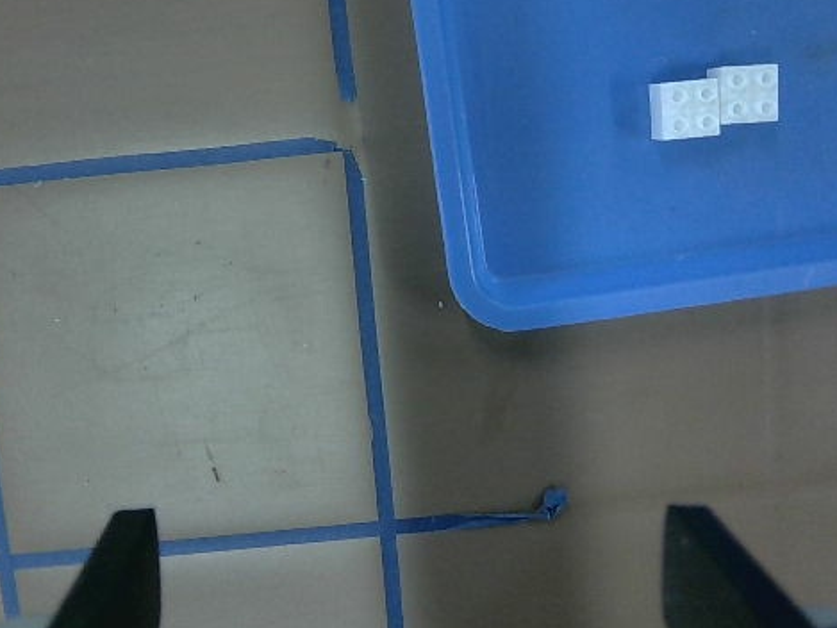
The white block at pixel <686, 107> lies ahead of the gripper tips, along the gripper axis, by 31.4 centimetres.
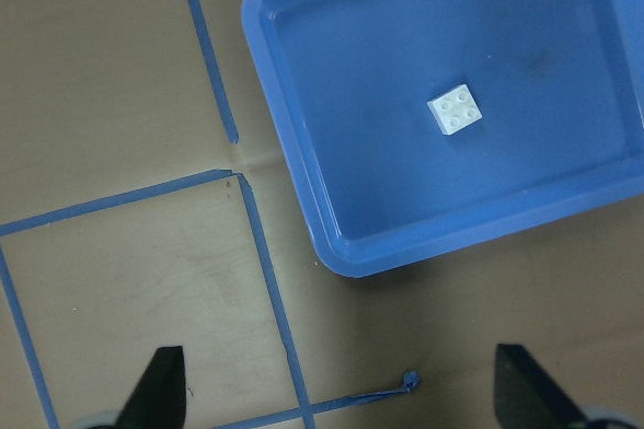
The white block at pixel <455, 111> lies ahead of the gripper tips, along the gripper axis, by 28.1 centimetres.
